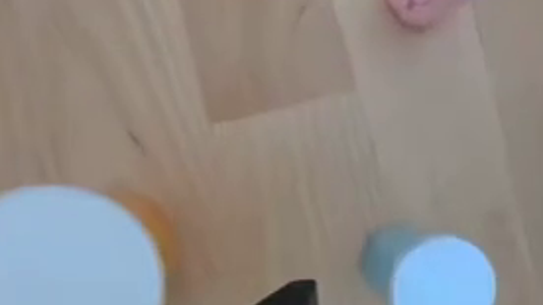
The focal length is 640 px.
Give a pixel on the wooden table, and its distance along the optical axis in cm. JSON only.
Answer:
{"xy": [276, 14], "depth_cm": 20.9}

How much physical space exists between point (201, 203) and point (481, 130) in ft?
0.312

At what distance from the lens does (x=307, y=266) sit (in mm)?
207

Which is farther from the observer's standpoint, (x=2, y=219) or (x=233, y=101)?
(x=233, y=101)

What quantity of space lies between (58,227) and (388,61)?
0.378ft

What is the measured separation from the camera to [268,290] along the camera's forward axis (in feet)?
0.676

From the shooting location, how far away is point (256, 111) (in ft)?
0.683

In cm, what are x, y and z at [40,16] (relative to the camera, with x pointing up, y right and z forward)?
(4.0, -6.7, 20.8)

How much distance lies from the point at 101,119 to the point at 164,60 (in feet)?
0.085

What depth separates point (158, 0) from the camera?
0.685 ft

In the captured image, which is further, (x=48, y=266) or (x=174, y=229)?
(x=174, y=229)

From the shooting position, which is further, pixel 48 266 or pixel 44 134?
pixel 44 134

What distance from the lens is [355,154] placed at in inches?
8.20

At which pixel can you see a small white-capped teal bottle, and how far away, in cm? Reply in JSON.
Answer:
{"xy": [437, 280], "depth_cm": 14.6}

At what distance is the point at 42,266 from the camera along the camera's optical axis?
14.3 centimetres

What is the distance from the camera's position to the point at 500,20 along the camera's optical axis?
0.211 metres

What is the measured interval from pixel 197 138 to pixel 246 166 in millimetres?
17

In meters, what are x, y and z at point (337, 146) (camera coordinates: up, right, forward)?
(0.002, 0.022, 0.208)

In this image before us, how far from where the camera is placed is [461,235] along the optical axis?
0.208 meters
